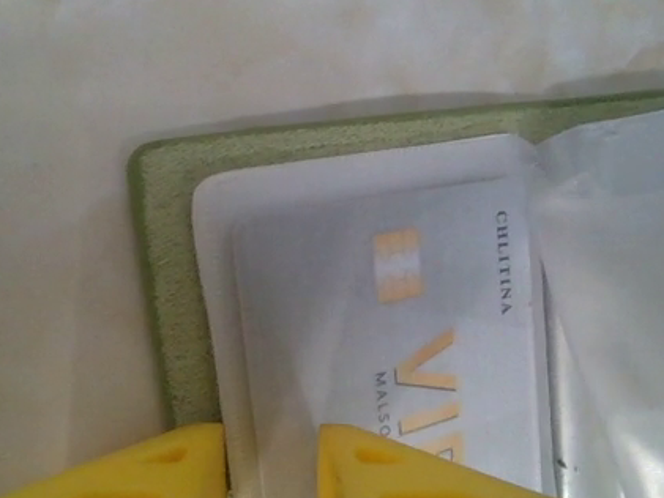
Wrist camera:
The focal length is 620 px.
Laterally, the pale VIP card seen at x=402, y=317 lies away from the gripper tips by 2.2 cm right.
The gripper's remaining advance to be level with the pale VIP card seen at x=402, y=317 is 1.7 cm.
